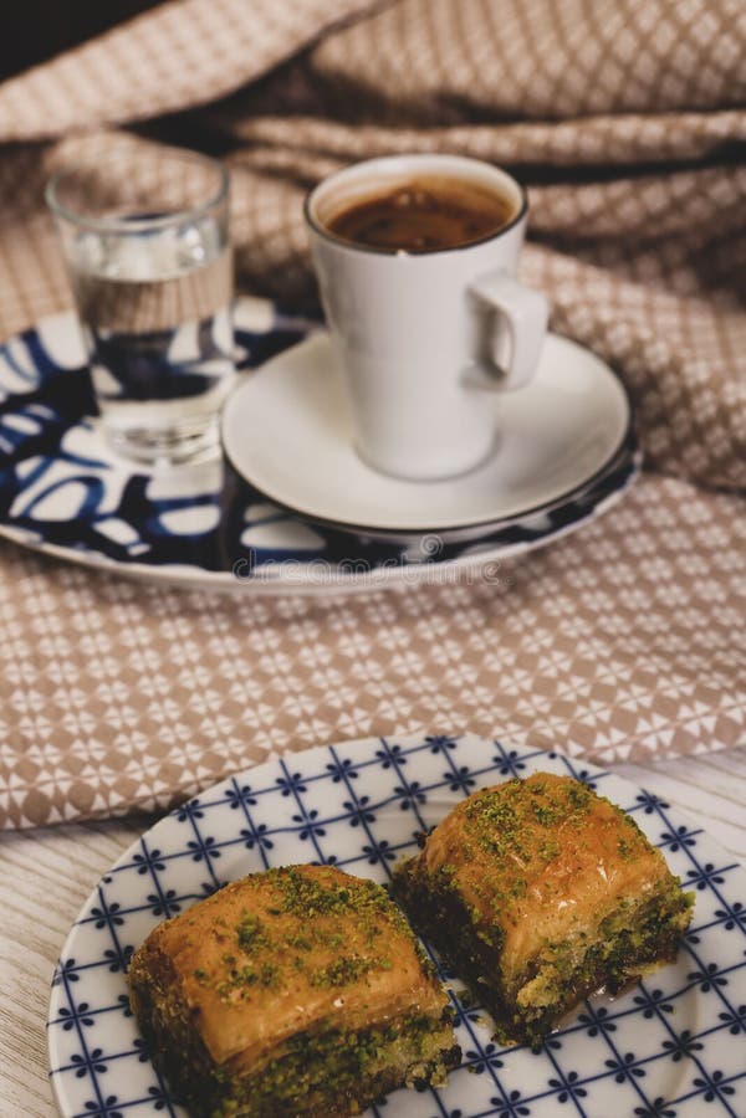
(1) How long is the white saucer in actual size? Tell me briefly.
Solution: Approximately 4.2 inches.
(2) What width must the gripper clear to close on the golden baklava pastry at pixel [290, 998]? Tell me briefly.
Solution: Something like 1.9 inches.
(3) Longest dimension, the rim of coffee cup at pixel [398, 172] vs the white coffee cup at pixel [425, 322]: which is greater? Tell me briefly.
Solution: It'd be the white coffee cup.
